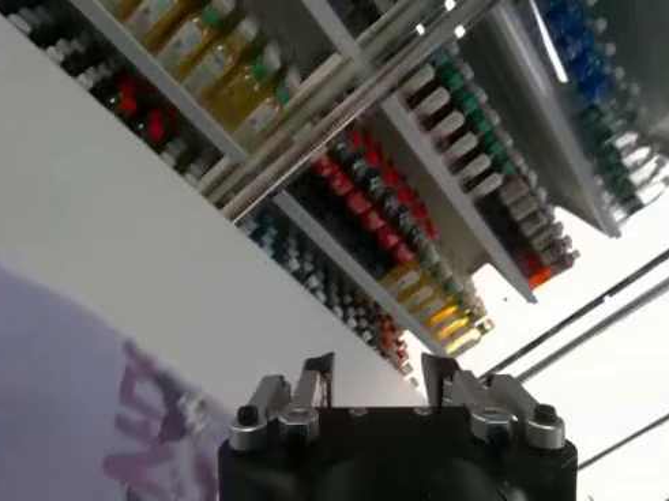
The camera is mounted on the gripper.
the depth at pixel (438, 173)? That's 122.5 centimetres.
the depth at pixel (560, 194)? That's 165.1 centimetres.
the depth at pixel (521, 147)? That's 153.1 centimetres.
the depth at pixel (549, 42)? That's 117.0 centimetres.
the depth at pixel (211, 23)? That's 97.0 centimetres.
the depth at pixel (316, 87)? That's 106.1 centimetres.
